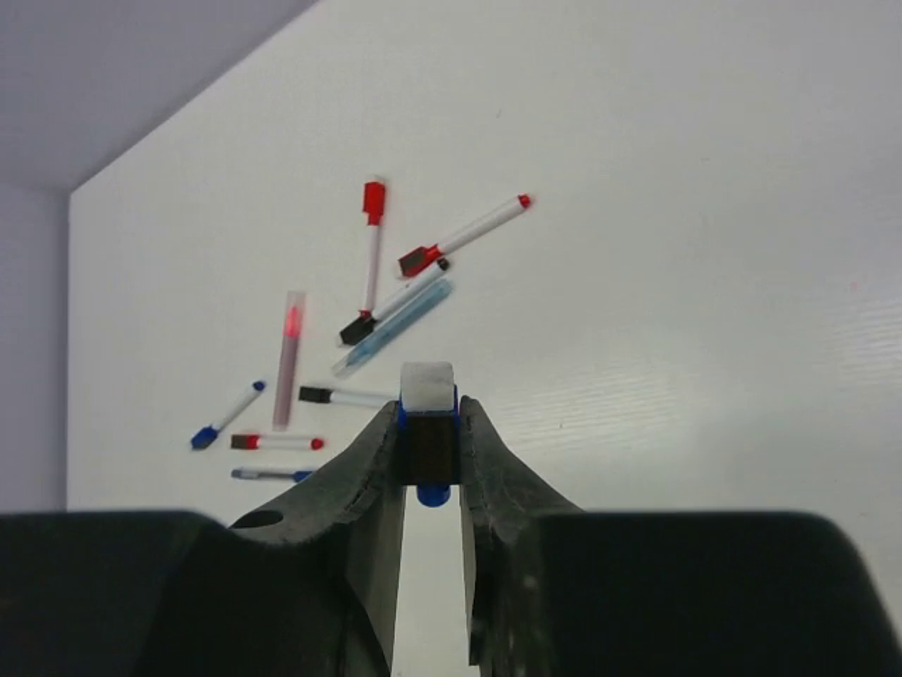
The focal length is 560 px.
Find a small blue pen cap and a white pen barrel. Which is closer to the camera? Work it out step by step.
Small blue pen cap: pixel (207, 433), depth ≈ 51.3 cm
White pen barrel: pixel (512, 208), depth ≈ 36.4 cm
Comparison: 36.4 < 51.3
Answer: white pen barrel
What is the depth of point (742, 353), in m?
0.283
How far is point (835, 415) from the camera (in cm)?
25.8
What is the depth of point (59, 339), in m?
0.718
